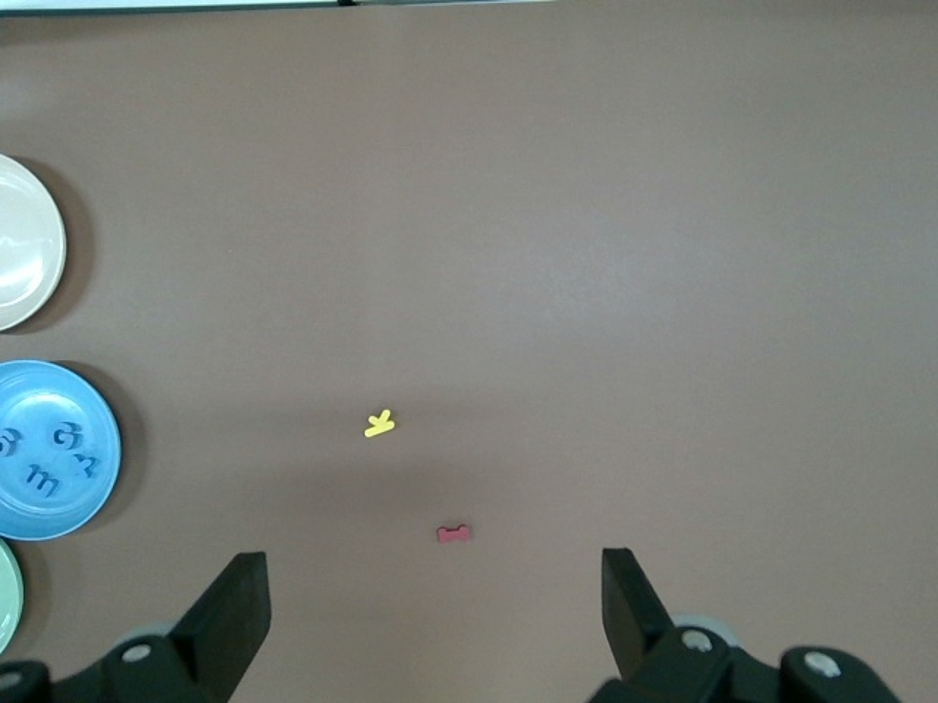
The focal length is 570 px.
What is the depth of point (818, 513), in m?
0.610
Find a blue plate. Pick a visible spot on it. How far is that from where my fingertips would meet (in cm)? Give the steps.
Where the fingertips would meet: at (434, 560), depth ≈ 16.4 cm
Blue plate: at (60, 438), depth ≈ 63.0 cm
Ahead = object depth - fingertip depth = 63.0 - 16.4 = 46.6 cm
Right of the fingertips ≈ -45.0 cm
Down from the fingertips ≈ 3.5 cm
Distance = √(ahead² + right² + down²) = √(46.6² + (-45.0)² + 3.5²) = 64.9 cm
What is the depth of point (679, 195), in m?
0.602
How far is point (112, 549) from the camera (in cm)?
63.9
